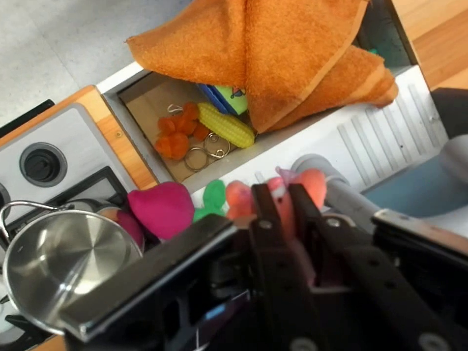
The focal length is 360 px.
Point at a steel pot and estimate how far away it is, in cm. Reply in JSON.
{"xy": [71, 248], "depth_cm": 34.6}
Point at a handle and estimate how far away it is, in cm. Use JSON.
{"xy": [21, 202], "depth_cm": 36.4}
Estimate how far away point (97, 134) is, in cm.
36.9
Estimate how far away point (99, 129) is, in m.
0.38
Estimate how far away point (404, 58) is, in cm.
42.5
